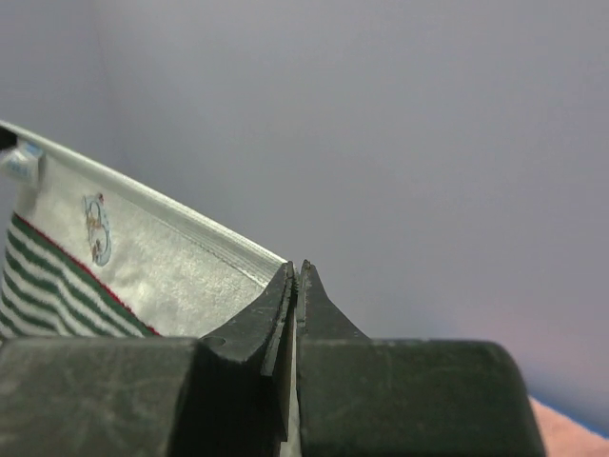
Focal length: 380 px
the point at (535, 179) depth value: 0.489m.
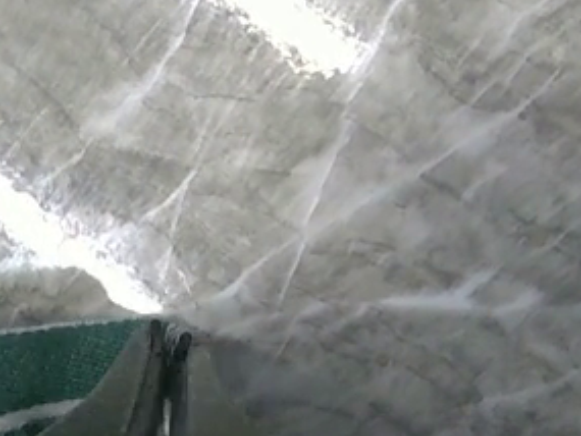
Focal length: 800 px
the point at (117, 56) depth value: 0.146m.
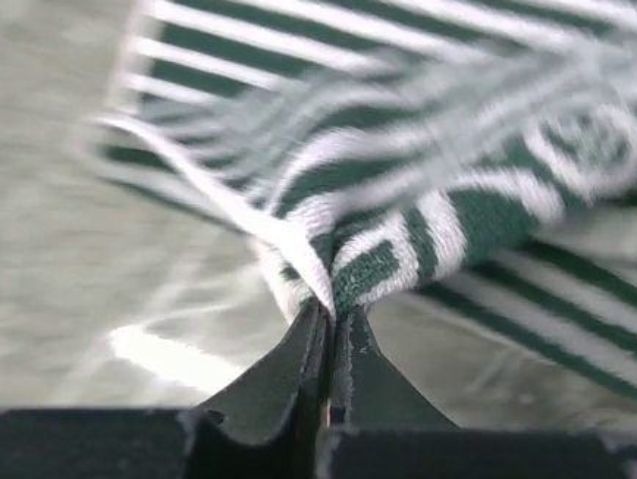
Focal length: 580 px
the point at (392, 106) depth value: 0.226m.
